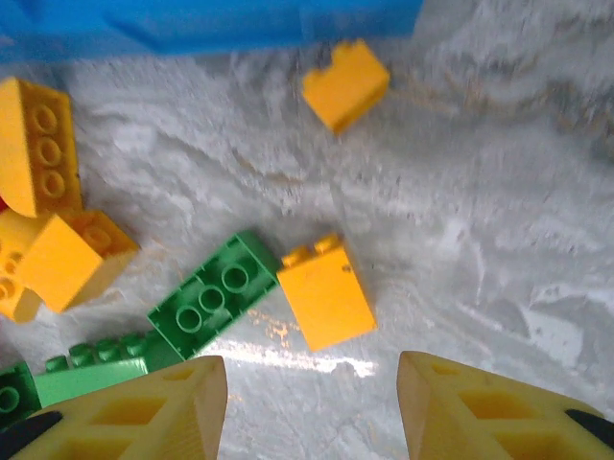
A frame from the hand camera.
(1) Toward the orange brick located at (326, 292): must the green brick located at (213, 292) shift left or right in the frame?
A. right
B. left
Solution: A
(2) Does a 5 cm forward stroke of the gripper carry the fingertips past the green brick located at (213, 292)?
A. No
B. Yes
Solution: A
